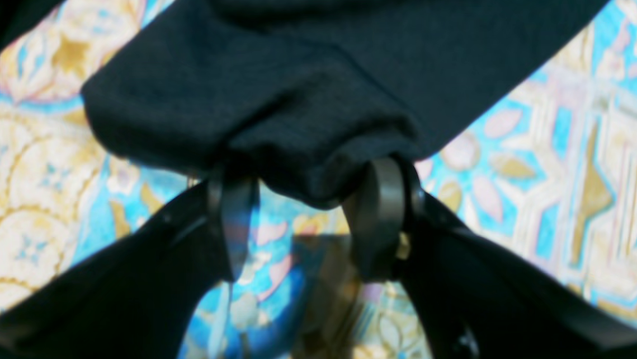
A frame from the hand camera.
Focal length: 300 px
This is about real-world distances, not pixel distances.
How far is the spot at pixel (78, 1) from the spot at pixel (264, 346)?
139 mm.
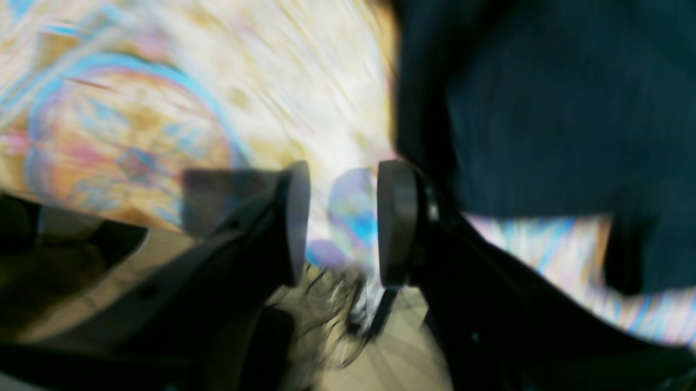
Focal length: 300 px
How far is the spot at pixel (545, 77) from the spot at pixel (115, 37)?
190 mm.
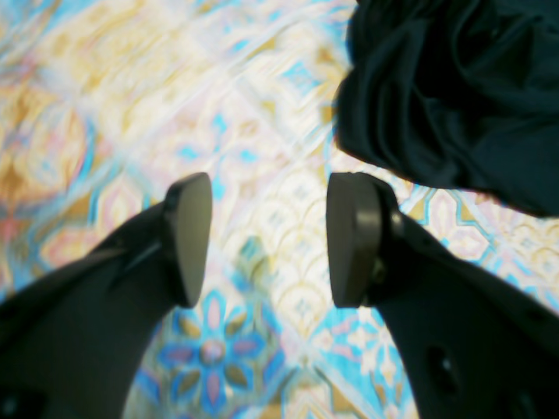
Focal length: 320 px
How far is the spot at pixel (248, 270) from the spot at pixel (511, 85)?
285 mm.
